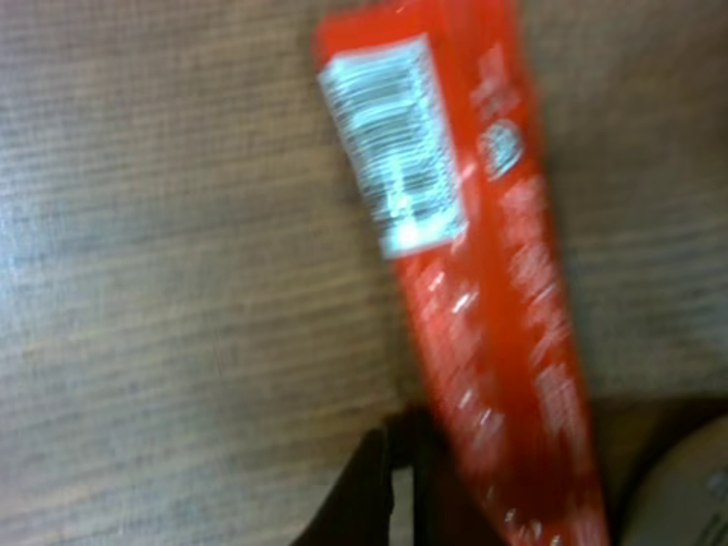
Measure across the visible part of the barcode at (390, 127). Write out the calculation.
Actual span ≈ 3.4 cm
Opposite edges: (370, 48), (422, 248)
Span in pixels = √((422 − 370)² + (248 − 48)²) = 207 px
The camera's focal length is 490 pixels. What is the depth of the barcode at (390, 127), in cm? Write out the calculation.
Depth = focal length × actual span ÷ span in pixels = 490 × 3.4 ÷ 207 = 8.0 cm
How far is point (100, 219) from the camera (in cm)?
8.3
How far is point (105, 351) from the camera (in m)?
0.09
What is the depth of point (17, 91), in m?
0.08
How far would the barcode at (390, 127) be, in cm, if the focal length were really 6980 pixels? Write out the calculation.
Depth = focal length × actual span ÷ span in pixels = 6980 × 3.4 ÷ 207 = 114.6 cm
